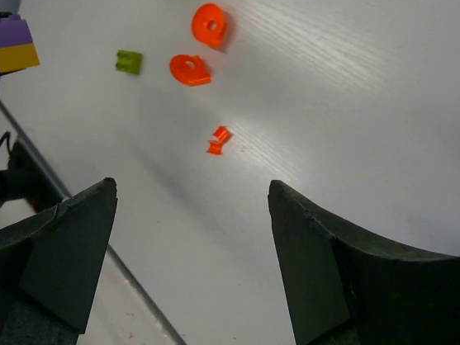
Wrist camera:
Taking the gripper as zero, is the yellow brick at 16,58's sideways error toward the camera's right or left?
left
If the gripper's shell got scuffed by the purple-and-yellow brick at 8,35, which side, right or left in the camera's view, would the scuff least likely be on?
right
